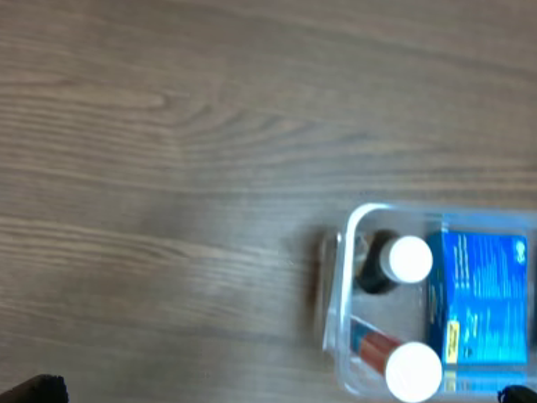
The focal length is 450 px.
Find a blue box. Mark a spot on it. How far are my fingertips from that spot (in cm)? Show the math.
Where the fingertips would meet: at (275, 401), depth ≈ 9.5 cm
Blue box: at (476, 316), depth ≈ 37.4 cm
Ahead = object depth − fingertip depth = 37.4 − 9.5 = 27.9 cm
Right of the fingertips ≈ 16.5 cm
Down from the fingertips ≈ 2.8 cm
Straight-line distance = √(ahead² + right² + down²) = √(27.9² + 16.5² + 2.8²) = 32.5 cm
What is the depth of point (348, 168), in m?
0.405
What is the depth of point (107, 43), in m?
0.378
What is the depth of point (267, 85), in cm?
39.7
